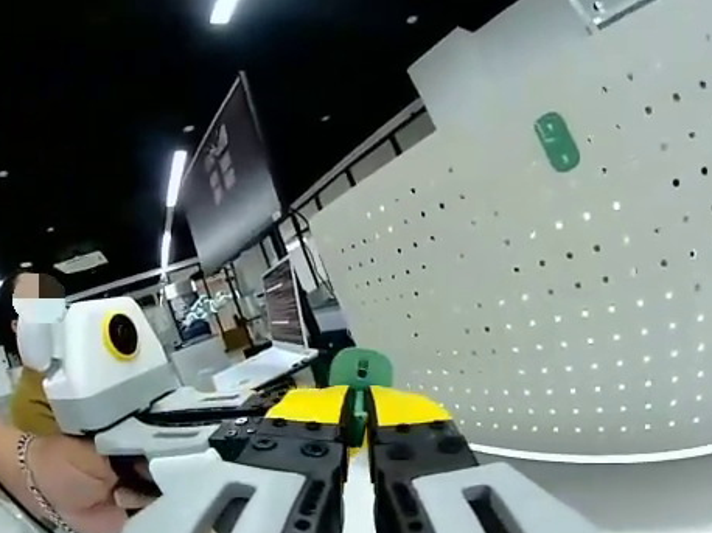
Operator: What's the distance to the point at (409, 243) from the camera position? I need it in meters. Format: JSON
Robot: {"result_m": 0.35}
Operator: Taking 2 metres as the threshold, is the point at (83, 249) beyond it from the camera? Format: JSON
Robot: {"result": true}
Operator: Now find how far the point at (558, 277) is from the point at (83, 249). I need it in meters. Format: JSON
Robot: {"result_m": 5.81}
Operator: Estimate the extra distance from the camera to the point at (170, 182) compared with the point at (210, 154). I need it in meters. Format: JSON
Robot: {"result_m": 2.39}
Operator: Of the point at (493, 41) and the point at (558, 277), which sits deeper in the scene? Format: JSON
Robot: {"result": "point at (493, 41)"}
